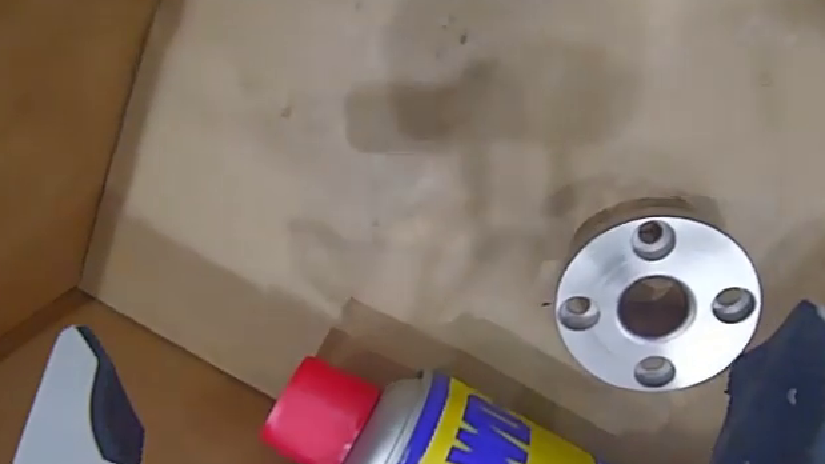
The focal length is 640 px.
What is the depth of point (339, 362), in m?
0.246
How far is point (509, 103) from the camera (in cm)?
19.5
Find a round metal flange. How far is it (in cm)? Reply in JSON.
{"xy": [660, 306], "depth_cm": 20.3}
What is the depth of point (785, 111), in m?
0.180
